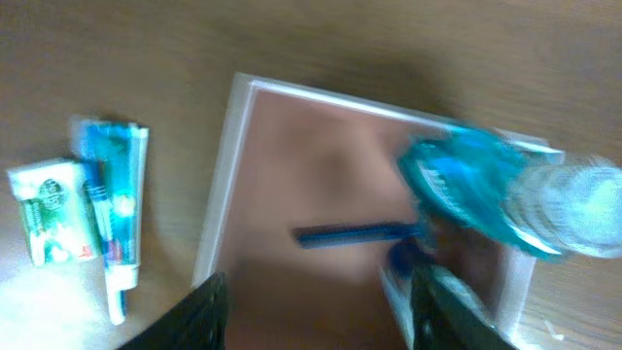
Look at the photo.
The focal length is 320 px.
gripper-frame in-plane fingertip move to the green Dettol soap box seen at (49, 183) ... 23.0 cm left / 5.0 cm down
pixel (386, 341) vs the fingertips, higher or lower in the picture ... lower
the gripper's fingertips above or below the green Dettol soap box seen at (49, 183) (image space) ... below
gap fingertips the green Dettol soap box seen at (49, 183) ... 29.2 cm
